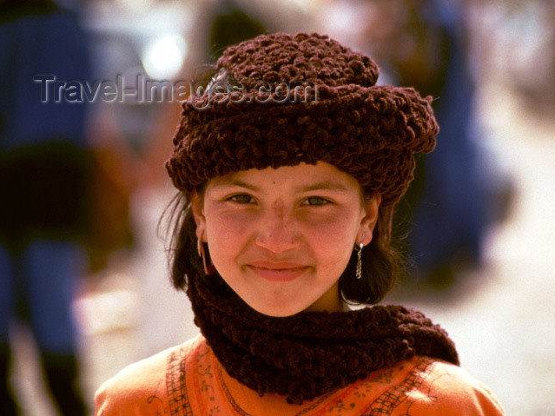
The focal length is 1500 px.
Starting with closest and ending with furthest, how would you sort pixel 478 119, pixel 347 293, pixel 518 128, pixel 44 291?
pixel 347 293, pixel 44 291, pixel 478 119, pixel 518 128

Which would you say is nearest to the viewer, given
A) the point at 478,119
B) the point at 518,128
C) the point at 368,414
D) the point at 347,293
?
the point at 368,414

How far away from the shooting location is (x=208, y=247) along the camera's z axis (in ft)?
12.2

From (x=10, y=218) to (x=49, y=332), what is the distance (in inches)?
21.1

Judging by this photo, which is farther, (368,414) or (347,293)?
(347,293)

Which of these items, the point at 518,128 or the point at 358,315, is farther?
the point at 518,128

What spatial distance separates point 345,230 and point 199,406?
536mm

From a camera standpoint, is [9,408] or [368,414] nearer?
[368,414]

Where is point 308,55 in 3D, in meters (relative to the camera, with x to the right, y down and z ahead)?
(0.07, -0.33, 3.23)

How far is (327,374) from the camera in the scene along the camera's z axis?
3.20 metres

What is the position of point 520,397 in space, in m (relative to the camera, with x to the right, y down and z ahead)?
(1.28, 0.99, 7.87)

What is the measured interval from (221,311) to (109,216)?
613cm

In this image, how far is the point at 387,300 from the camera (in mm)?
9691

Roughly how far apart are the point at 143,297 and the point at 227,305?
169 inches

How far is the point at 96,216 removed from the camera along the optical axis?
27.4ft

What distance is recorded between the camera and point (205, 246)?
3716 millimetres

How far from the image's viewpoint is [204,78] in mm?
3603

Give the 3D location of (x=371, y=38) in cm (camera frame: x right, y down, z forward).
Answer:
(63, -114, 1011)

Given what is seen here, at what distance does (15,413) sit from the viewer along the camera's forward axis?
6.56 m

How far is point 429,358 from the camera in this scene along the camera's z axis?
3.42 m

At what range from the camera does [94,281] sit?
33.9ft

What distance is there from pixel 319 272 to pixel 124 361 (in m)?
5.48

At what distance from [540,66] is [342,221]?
25.9m
